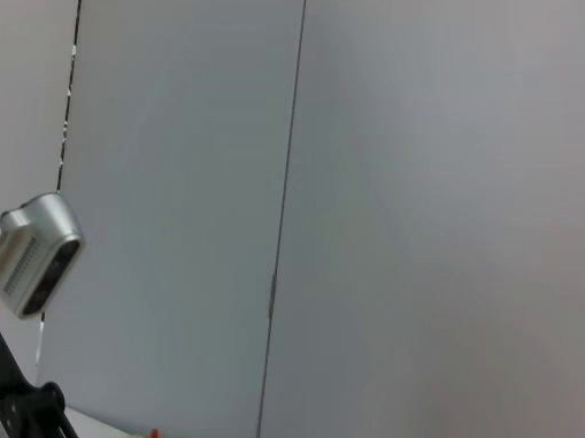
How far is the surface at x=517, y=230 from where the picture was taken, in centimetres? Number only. 62
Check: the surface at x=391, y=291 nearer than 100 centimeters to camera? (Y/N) Y
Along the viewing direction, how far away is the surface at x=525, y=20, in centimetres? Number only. 64
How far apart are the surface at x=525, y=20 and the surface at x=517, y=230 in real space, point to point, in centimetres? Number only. 19
